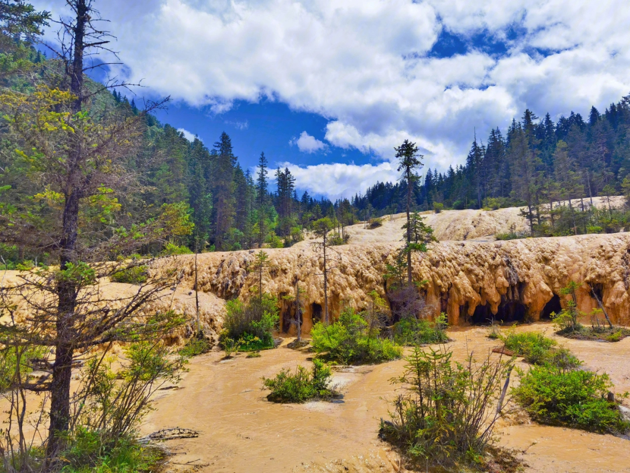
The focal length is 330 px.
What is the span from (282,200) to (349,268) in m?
48.8

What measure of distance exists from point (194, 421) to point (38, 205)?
563cm

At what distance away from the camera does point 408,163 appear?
1938 centimetres

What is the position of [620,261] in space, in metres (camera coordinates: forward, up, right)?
(21.05, -1.59, 19.19)

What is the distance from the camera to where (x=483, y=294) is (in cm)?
2264

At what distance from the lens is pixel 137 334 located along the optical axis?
457cm

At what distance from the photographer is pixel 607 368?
34.1 ft

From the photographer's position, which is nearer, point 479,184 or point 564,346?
point 564,346

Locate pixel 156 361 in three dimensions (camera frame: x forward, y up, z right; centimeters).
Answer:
(555, -206, -262)

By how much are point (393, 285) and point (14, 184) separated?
1003 inches

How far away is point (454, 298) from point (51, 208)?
22251 millimetres

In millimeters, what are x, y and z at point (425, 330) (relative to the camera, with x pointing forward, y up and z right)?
(17594, -4919, 5808)

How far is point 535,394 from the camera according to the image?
757 cm

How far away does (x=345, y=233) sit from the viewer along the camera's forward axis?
46.9 meters

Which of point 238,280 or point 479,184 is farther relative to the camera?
point 479,184

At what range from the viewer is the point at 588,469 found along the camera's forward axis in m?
5.35

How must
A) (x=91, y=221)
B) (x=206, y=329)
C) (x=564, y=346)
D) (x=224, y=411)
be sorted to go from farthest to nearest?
(x=206, y=329) > (x=564, y=346) > (x=224, y=411) > (x=91, y=221)

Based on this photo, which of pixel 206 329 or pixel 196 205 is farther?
pixel 196 205

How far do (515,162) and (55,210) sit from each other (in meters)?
63.9

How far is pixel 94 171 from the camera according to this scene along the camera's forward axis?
487 centimetres

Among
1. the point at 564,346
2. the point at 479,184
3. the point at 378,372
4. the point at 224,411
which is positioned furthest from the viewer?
the point at 479,184

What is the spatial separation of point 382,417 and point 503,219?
135 ft

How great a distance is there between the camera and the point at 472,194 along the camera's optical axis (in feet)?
216
